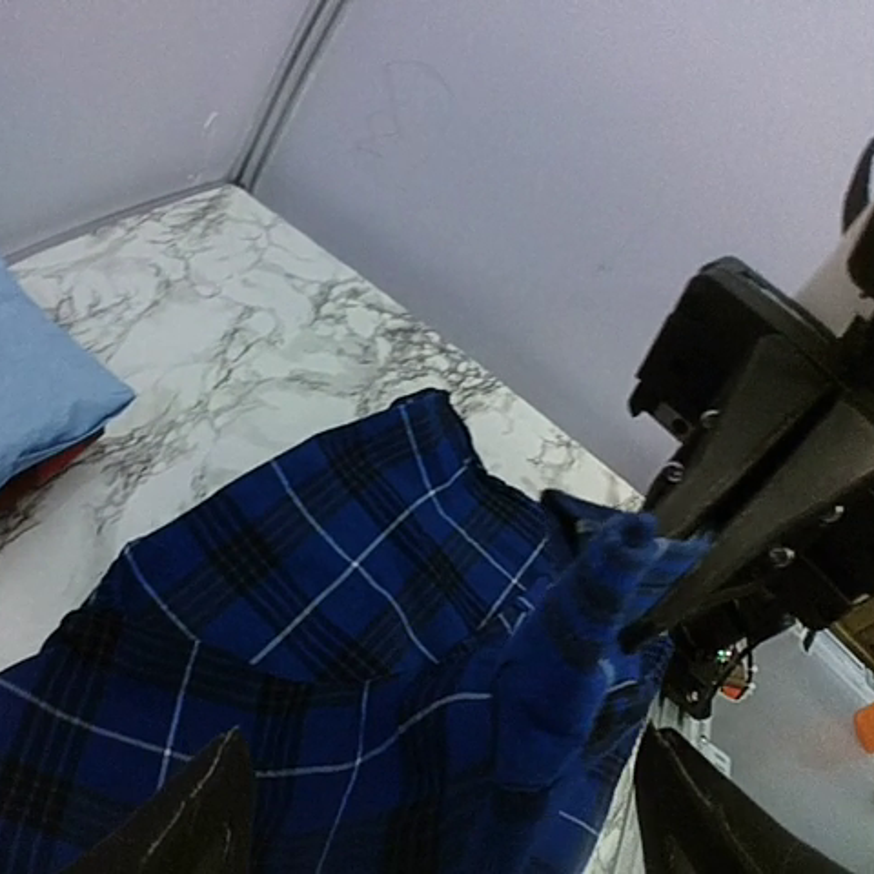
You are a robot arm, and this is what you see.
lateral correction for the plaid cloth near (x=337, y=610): left
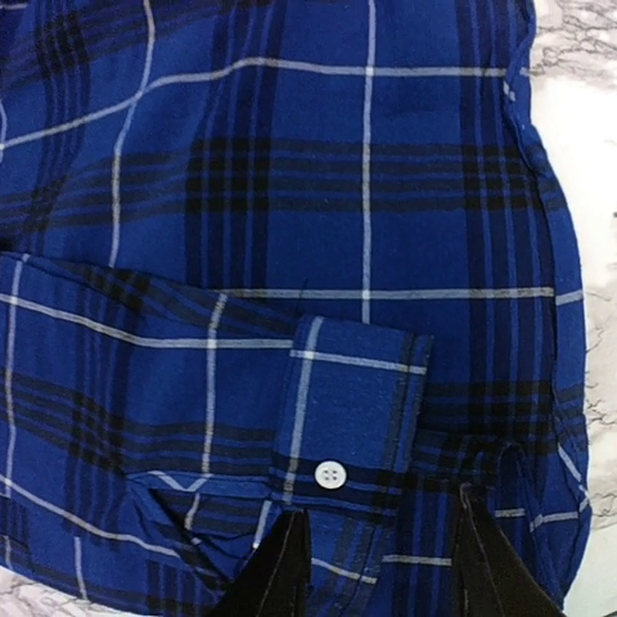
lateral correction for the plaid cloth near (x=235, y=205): left
